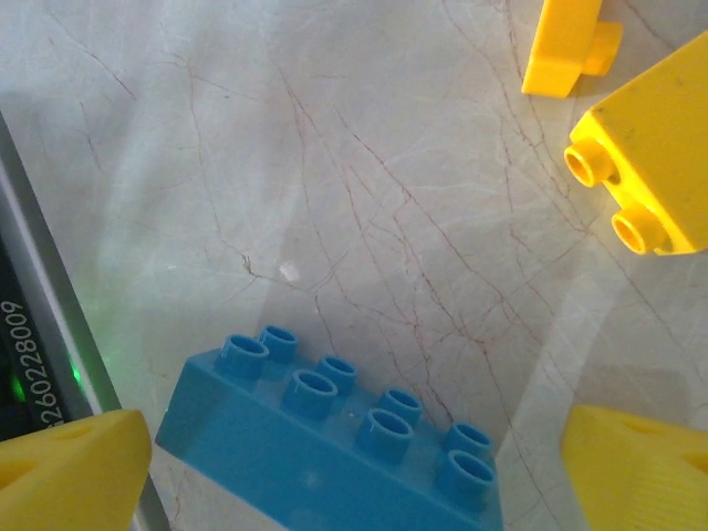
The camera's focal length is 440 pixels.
What's the z-distance of the blue eight-stud brick at (332, 448) from the camera (inches)? Round it.
3 inches
What's the range from the camera to the surface at (250, 40) (inches)? Round it.
5 inches
What distance is the surface at (679, 259) from the camera at (inches)? Round it.
3 inches
If you stretched a string from the blue eight-stud brick at (332, 448) straight to the surface at (603, 492), how long would it be (inches)? Round it.
2 inches
the depth at the surface at (278, 364) (inches)? Round it.
4 inches
Is the surface at (51, 388) or is the surface at (569, 417) the farther one from the camera?
The surface at (51, 388)
how far away is the surface at (366, 69) from the camera in this shot
Answer in inches. Round it.
4 inches
